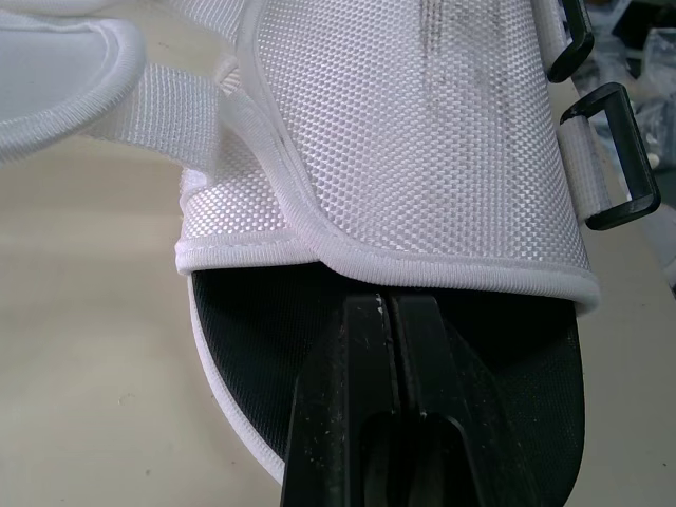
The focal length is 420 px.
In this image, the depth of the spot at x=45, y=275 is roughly 12.2 centimetres.
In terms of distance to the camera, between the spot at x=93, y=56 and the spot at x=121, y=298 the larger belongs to the spot at x=121, y=298.
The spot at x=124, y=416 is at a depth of 10.7 centimetres.
